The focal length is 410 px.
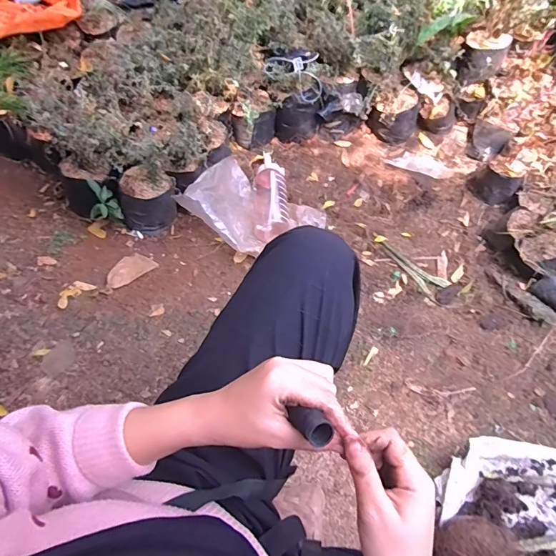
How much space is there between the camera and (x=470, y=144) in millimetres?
1438

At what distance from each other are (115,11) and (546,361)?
186.7cm

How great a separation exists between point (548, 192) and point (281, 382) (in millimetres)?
1255

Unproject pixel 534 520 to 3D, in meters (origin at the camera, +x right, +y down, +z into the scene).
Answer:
(0.490, 0.462, 0.784)

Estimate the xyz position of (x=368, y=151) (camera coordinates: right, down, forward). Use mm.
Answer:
(331, -464, 1504)

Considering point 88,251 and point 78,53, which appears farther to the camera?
point 78,53

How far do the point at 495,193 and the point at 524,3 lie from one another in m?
0.62

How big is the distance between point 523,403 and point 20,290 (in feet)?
3.94

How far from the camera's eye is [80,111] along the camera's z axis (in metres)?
1.14

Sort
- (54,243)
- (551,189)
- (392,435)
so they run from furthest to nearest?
(551,189)
(54,243)
(392,435)

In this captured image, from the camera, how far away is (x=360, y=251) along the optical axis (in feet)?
4.22

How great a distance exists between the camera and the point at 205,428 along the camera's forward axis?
32.0 centimetres

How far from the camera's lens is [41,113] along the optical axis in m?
1.15

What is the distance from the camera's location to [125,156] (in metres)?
1.22

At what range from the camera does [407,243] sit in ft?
4.38

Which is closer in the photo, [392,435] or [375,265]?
[392,435]

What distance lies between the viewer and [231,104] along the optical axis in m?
1.33

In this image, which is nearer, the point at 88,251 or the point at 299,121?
the point at 88,251

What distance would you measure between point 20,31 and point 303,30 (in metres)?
0.94

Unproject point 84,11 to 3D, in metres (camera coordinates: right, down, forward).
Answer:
(-0.696, -0.958, 1.479)

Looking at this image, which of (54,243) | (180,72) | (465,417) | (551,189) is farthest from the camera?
(180,72)

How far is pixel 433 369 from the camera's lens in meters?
0.98

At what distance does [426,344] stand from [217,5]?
50.12 inches
